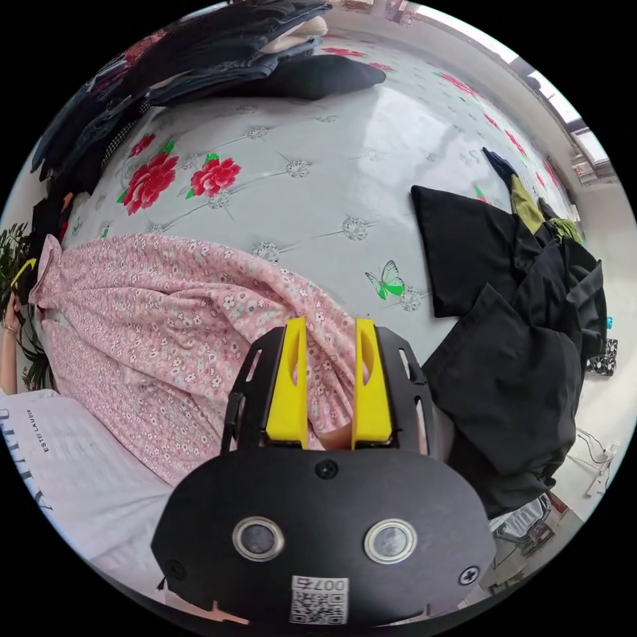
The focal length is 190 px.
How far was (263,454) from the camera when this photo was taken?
47 mm

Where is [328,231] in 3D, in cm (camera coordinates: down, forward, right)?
(-11.5, 21.5, 0.9)

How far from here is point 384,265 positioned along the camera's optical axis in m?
0.22

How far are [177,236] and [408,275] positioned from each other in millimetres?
325

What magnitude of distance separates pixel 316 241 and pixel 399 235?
11.2 centimetres

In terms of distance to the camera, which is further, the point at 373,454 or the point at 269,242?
the point at 269,242

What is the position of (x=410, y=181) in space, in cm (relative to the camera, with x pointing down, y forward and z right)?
(-22.1, 21.7, 13.9)

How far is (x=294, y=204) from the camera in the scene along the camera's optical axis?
0.21 m

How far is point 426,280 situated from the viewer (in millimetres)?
226

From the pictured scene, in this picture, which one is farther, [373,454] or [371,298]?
[371,298]

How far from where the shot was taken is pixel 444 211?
214 mm

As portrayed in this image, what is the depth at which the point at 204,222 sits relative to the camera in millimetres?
203

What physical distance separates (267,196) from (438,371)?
0.33 metres

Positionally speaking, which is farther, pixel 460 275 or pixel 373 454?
pixel 460 275

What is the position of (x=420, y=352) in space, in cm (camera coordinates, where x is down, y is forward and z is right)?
(3.7, 23.0, 13.6)

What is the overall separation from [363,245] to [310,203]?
8.8cm

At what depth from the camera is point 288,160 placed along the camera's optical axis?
0.20m

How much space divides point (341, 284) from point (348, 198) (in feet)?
0.40

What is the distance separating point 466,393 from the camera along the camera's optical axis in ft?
0.71

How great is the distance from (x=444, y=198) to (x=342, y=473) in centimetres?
34.7

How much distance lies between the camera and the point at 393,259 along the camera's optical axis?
0.22 metres
